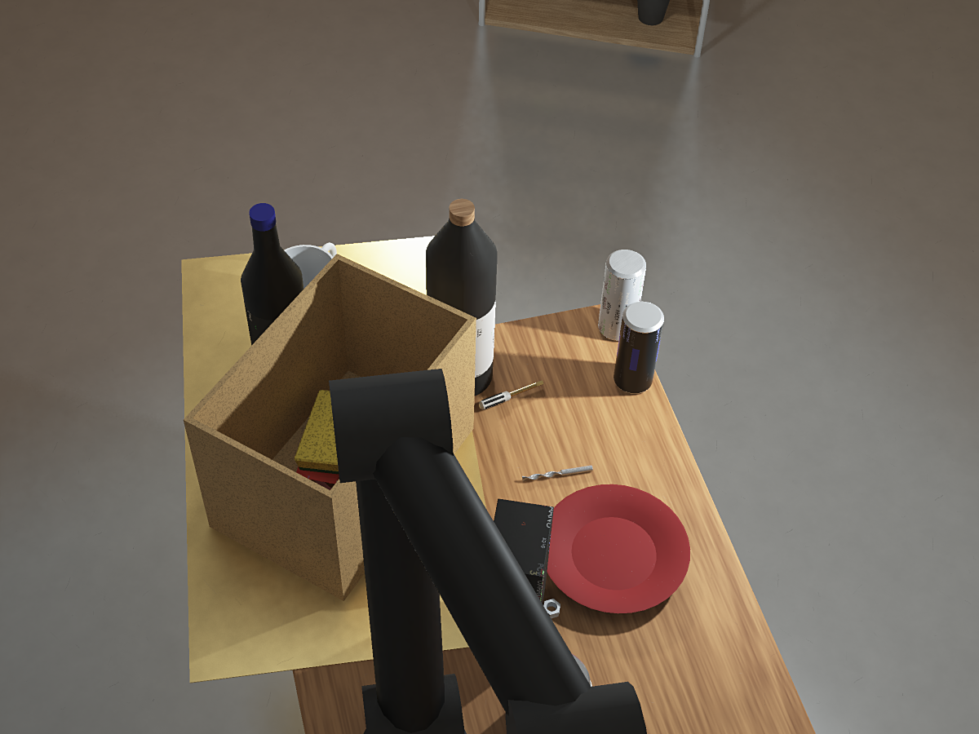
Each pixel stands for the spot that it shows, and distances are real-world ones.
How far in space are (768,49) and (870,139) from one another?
14.87 inches

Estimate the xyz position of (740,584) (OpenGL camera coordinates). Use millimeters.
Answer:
(304, -263, -1685)

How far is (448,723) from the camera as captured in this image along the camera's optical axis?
4.648 feet

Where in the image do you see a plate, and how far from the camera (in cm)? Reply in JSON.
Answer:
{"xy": [617, 549], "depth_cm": 170.8}

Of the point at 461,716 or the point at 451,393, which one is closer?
the point at 461,716

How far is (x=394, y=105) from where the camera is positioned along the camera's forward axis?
127.21 inches

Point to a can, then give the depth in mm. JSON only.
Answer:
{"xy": [620, 289], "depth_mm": 1840}

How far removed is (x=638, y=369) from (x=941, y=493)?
102.1 cm

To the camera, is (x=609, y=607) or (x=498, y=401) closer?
(x=609, y=607)

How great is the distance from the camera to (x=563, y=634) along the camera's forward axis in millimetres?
1637

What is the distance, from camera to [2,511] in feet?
8.224

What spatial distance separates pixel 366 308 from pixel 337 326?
6.0cm

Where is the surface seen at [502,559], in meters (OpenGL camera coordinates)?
(0.011, -0.158, -1.140)

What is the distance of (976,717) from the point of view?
7.542 ft

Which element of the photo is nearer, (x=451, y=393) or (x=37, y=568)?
(x=451, y=393)

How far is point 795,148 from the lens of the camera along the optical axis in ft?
10.397

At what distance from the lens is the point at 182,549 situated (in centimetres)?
246.6

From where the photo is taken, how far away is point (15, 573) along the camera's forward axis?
7.963 feet

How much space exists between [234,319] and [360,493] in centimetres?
74.9
